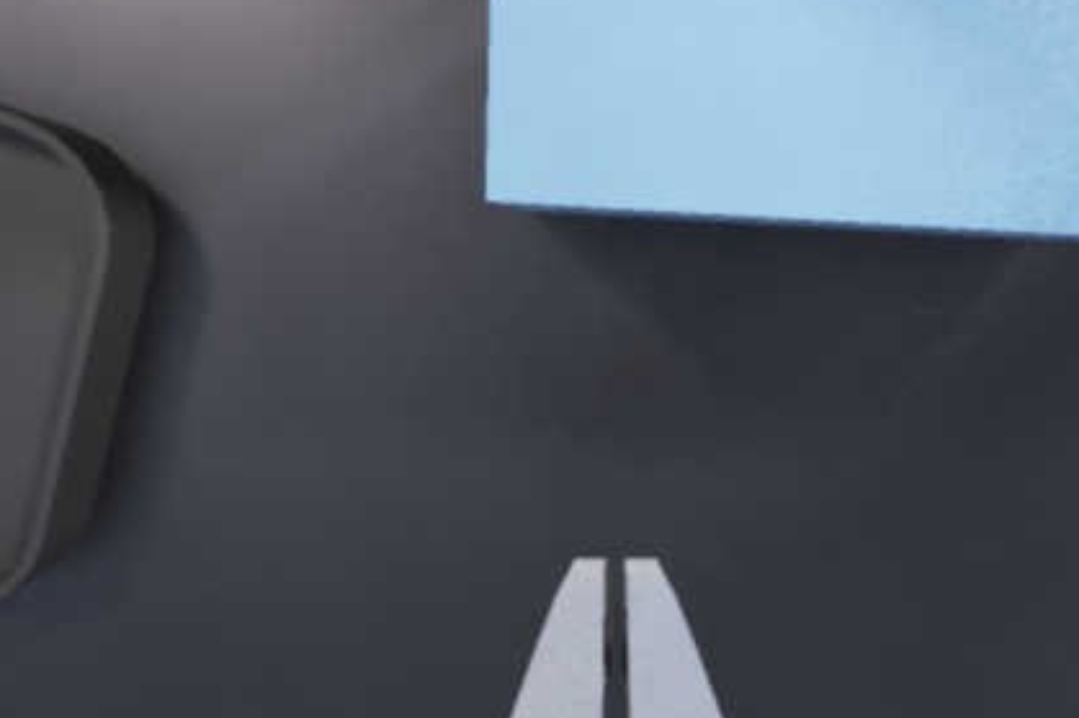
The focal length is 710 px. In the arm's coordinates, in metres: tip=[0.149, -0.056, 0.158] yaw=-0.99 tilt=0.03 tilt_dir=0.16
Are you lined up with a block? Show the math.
Block: at (881, 68)
Going straight down, the gripper lands at: (609, 393)
Gap right in the image: about 0.048 m
Gap up in the image: about 0.076 m
Image right, in the arm's axes = (cos(yaw), sin(yaw)) = (cos(-0.99), sin(-0.99)) = (0.549, -0.836)
Image up, in the arm's axes = (-sin(yaw), cos(yaw)) = (0.836, 0.549)
Move = gap right * image right + gap up * image up = 0.048 * (0.549, -0.836) + 0.076 * (0.836, 0.549) = (0.090, 0.002) m
Goal = tip + move = (0.149, -0.056) + (0.090, 0.002) = (0.239, -0.054) m
Length of the move = sqrt(0.090^2 + 0.002^2) = 0.090 m
Lined up (within 0.02 m)? 0.090 >= 0.02, so no
